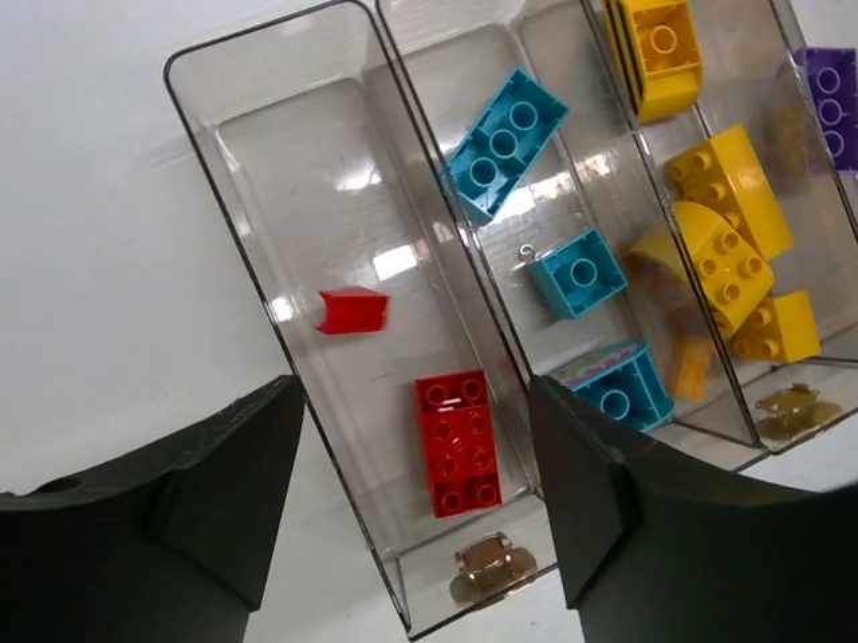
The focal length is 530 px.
If the purple brick at (829,67) should be pushed away from the red lego at (457,432), do the fingers go on its right or left side in the camera image?
left
To move the view from the purple brick at (829,67) over to the red lego at (457,432), should the frame pan left or right?
left
